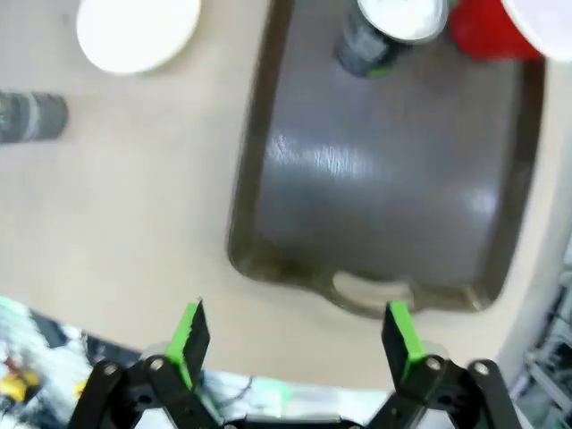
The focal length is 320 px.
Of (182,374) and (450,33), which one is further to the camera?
(450,33)

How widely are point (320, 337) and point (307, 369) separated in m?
0.046

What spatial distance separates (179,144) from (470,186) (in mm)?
285

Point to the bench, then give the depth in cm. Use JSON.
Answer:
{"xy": [116, 214], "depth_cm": 29.9}

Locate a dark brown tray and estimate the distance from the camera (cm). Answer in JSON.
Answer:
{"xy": [385, 197], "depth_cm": 29.1}

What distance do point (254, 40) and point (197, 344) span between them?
0.837ft

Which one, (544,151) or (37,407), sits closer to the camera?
(544,151)

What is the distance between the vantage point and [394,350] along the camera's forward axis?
0.111 meters

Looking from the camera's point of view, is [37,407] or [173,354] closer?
[173,354]

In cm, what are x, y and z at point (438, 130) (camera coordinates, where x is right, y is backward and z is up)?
(14.3, -27.5, 8.5)

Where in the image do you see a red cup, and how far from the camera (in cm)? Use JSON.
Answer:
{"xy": [488, 32], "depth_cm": 19.5}

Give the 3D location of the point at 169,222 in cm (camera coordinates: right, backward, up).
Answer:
(-11.3, -30.0, -0.1)

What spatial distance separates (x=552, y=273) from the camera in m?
1.283

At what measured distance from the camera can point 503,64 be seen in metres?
0.256

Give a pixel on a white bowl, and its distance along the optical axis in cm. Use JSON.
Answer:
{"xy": [138, 32], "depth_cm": 21.0}

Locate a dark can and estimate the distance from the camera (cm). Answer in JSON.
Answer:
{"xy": [385, 26], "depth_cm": 14.9}

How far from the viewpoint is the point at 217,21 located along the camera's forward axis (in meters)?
0.255

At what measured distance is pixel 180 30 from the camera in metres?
0.212

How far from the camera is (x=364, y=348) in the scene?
332 millimetres

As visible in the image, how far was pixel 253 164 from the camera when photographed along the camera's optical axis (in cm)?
27.7

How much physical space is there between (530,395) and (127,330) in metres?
2.398

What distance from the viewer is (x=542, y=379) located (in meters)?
1.316
